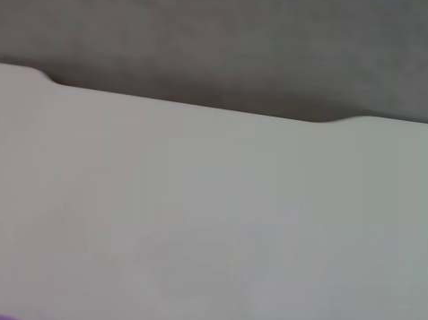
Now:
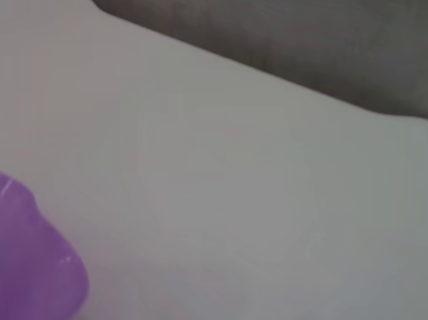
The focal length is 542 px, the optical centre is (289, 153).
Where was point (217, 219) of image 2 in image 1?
[188, 282]
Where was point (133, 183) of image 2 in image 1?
[111, 266]
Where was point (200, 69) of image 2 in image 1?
[153, 122]
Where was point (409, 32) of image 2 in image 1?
[329, 47]
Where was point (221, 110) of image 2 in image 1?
[178, 163]
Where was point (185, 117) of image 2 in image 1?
[146, 181]
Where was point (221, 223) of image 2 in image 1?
[191, 286]
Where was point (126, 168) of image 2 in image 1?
[102, 253]
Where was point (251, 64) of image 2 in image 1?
[201, 97]
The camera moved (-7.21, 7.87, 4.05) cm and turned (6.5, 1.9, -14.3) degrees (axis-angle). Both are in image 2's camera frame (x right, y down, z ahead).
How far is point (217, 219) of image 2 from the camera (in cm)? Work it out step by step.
Same point in image 1: (188, 282)
Lens distortion: small
With the camera's turn undone = (188, 282) rotated by (-6.5, -1.9, 14.3) degrees = (128, 317)
Disparity in y = 317 - 219 = 98 px
Pixels from centre = 317 - 153 = 164 px
Depth = (focal length × move down - pixels from centre × move ahead) / disparity = (542 × 7.87 - 164 × 4.05) / 98 = (4265.54 - 664.2) / 98 = 3601.34 / 98 = 36.7 cm
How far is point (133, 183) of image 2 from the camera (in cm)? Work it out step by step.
Same point in image 1: (111, 266)
Lens distortion: small
With the camera's turn undone = (111, 266) rotated by (-6.5, -1.9, 14.3) degrees = (55, 281)
Disparity in y = 281 - 183 = 98 px
Pixels from centre = 281 - 153 = 128 px
Depth = (focal length × move down - pixels from centre × move ahead) / disparity = (542 × 7.87 - 128 × 4.05) / 98 = (4265.54 - 518.4) / 98 = 3747.14 / 98 = 38.2 cm
